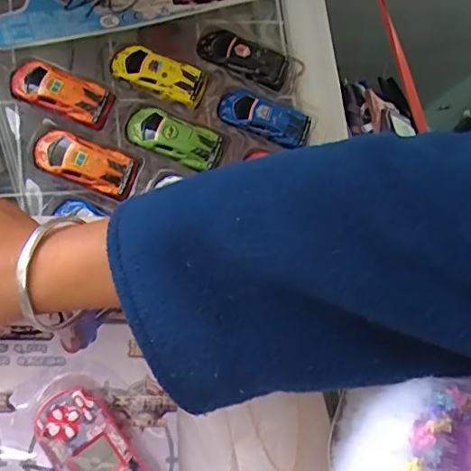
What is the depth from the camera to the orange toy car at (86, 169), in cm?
34.2
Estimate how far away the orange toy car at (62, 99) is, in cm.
34.8
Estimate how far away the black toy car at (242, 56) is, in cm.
37.6
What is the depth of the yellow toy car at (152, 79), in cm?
36.2
